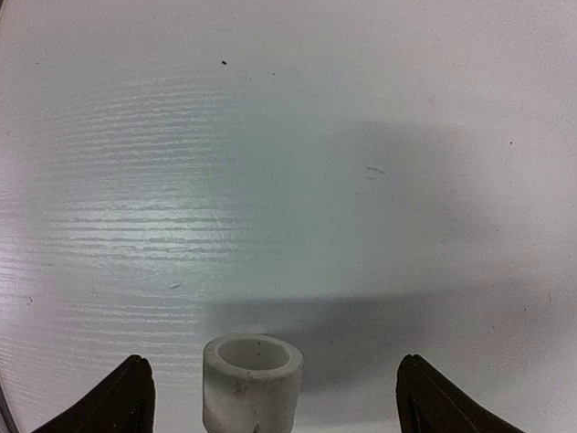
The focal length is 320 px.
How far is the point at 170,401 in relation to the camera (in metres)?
0.14

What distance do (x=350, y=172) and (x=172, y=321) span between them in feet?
0.36

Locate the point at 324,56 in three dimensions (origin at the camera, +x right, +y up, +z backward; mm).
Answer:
(18, 77, -138)

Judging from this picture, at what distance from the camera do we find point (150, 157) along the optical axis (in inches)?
5.36

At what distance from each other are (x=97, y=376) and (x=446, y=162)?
21.9 cm

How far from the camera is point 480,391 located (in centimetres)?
14.7

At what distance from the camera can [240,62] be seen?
0.14 meters

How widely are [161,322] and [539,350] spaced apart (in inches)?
9.04

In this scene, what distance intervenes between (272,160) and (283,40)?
0.199 feet

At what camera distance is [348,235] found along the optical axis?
0.461 ft

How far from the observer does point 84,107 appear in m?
0.13

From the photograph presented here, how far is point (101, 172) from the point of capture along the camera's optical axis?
13.5 centimetres

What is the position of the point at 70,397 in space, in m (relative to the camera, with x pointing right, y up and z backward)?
(-0.132, -0.111, -0.137)

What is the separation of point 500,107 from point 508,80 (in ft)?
0.07

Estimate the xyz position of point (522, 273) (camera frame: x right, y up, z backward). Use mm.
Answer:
(135, -33, -145)

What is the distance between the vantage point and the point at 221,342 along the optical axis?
0.352 ft

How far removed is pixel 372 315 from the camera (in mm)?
142

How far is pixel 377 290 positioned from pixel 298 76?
0.11 meters
